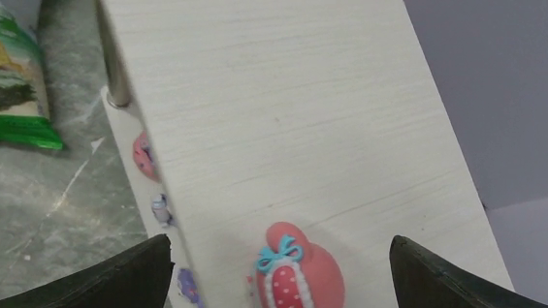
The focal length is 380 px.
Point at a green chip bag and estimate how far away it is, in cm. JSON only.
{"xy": [11, 95], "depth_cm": 41.9}
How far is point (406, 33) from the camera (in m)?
0.27
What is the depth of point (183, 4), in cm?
21.1
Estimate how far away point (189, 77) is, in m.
0.20
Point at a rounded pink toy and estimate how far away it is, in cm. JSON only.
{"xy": [141, 153], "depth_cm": 44.3}
